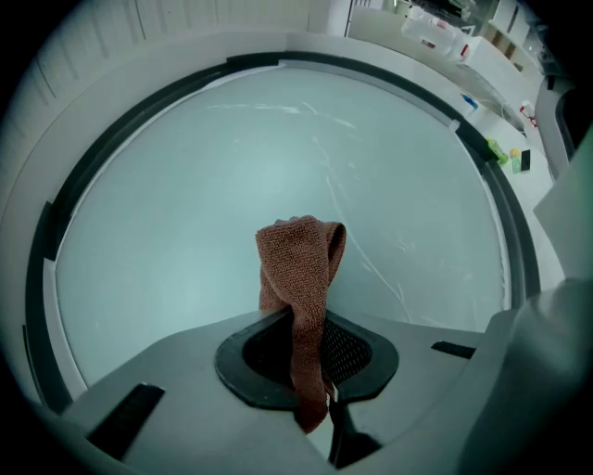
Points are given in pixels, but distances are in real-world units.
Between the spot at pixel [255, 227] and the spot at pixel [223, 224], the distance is 3.6 cm.
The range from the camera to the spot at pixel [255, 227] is 14.2 cm.
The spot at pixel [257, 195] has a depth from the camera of 15.8 cm.
